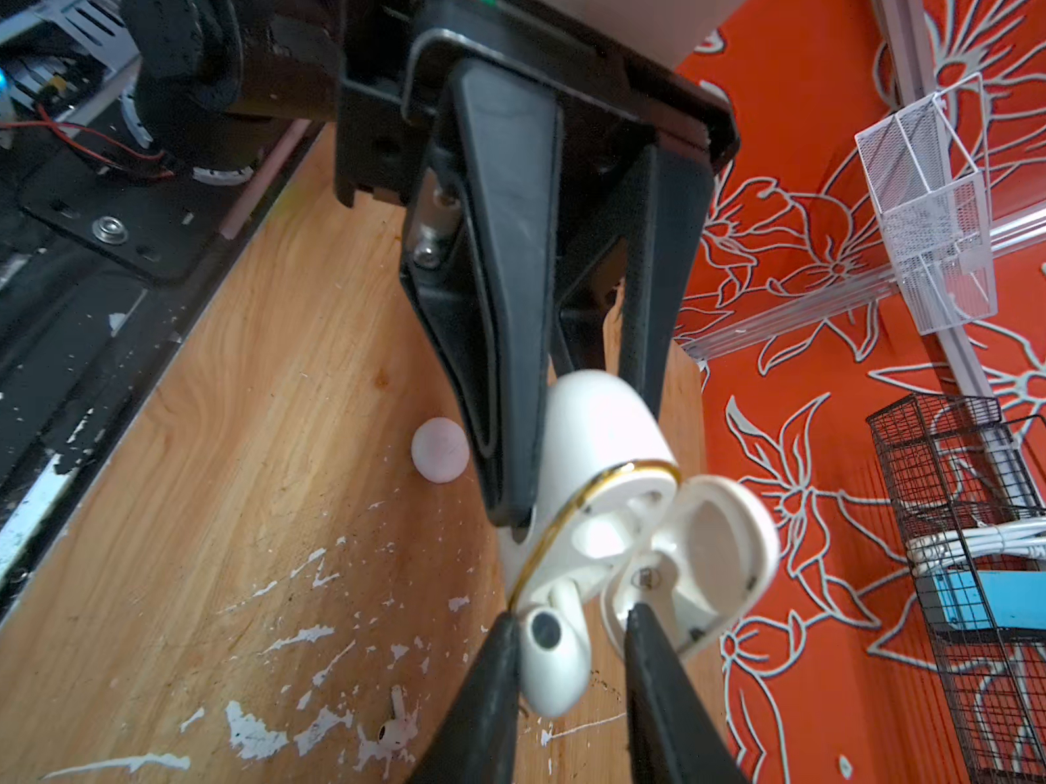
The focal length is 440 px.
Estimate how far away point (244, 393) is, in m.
0.277
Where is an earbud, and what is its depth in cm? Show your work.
Location: (552, 625)
Endpoints: (520, 648), (590, 648)
Size in pixels = 590 - 520 = 70 px
True size ≈ 1.3 cm
Depth = focal length × true size / size in pixels = 440 × 1.3 / 70 = 8.2 cm
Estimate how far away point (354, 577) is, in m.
0.296
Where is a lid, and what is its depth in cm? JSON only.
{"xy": [701, 567], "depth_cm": 8.3}
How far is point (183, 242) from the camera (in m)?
0.272
